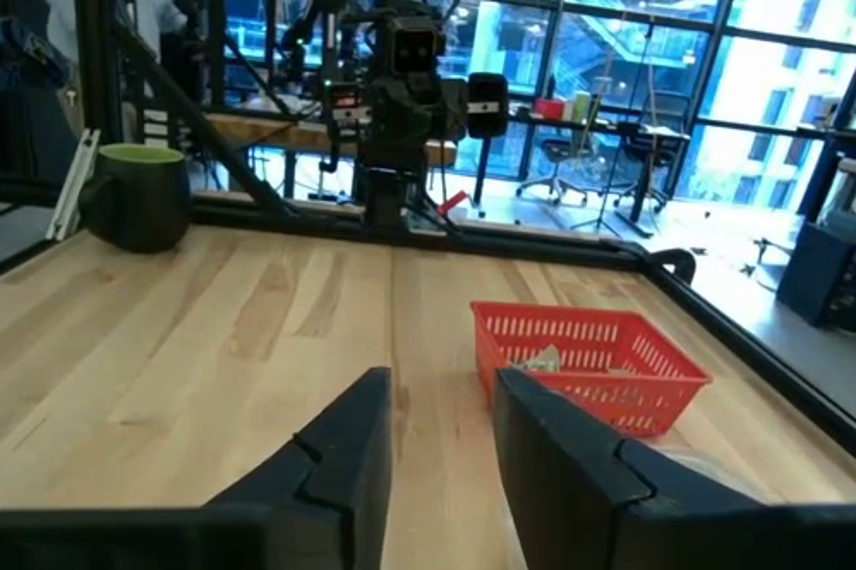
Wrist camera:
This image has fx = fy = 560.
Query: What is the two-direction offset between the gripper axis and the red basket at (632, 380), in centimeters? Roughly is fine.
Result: 14 cm to the right / 12 cm down
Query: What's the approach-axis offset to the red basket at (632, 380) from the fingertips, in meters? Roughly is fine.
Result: 0.23 m
